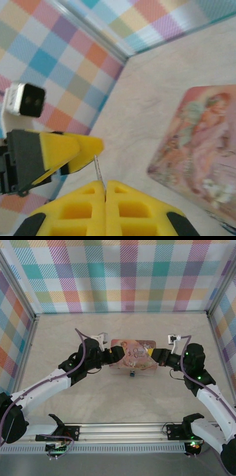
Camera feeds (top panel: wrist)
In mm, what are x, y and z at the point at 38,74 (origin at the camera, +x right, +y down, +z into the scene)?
(-317, -173, 743)

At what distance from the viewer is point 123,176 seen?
1.655 feet

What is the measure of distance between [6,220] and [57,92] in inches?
21.06

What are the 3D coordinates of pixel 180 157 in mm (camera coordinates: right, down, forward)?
(94, 61, 301)

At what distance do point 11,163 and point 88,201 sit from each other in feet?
0.491

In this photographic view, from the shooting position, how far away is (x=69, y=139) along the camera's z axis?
0.183m

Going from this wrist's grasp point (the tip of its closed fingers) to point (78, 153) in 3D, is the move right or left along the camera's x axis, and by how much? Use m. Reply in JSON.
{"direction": "left", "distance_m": 0.032}

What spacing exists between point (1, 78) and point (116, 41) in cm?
50.5

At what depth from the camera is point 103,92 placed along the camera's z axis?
0.906 m

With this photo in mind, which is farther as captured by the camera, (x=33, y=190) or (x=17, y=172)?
(x=33, y=190)

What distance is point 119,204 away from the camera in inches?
2.79

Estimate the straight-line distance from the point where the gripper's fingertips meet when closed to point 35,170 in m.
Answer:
0.105

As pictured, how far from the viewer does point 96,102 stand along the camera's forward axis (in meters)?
0.885

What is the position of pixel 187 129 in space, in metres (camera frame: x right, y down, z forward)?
(0.111, 0.018, 0.318)

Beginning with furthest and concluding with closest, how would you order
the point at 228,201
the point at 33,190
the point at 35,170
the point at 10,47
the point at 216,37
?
the point at 33,190 > the point at 10,47 > the point at 216,37 > the point at 228,201 > the point at 35,170

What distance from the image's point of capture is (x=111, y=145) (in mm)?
624

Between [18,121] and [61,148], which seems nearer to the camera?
[61,148]

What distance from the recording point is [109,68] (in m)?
0.916

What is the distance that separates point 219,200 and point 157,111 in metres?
0.323

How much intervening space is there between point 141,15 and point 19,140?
64.2 cm

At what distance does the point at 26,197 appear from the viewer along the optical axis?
0.735m

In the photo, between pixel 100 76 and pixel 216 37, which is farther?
pixel 100 76

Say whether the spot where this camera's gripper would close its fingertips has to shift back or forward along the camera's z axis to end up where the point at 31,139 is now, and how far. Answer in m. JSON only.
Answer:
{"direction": "forward", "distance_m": 0.083}

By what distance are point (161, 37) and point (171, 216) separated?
753mm

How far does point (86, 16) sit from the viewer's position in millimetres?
807

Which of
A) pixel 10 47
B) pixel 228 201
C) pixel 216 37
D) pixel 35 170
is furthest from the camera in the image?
pixel 10 47

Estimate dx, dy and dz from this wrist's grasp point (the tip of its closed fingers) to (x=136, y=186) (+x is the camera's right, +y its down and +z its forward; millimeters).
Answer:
(49, 124, 361)
